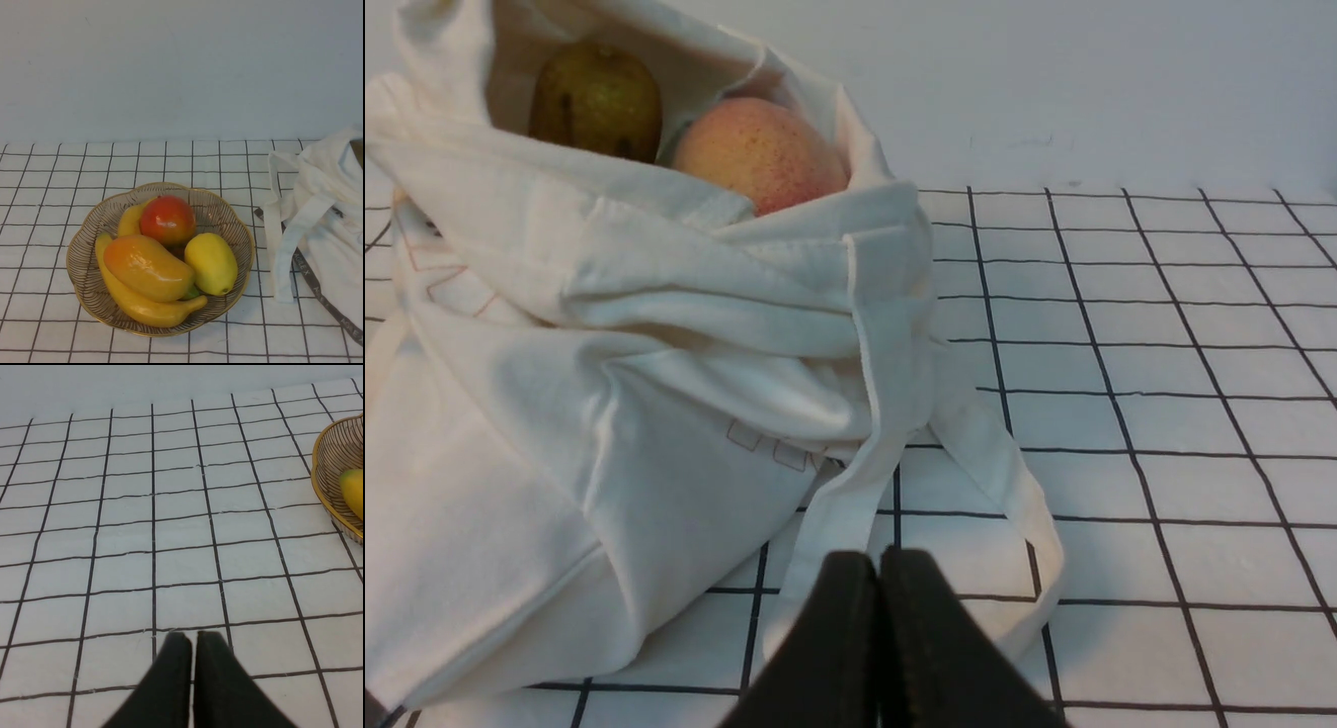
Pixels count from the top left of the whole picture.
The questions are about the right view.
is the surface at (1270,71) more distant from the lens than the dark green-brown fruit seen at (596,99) yep
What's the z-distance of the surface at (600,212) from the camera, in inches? about 9.3 in
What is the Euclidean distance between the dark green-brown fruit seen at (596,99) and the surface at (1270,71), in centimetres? about 39.8 cm
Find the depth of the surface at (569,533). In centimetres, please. about 22.9 cm
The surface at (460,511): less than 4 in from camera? nope
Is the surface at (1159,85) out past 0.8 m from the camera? nope
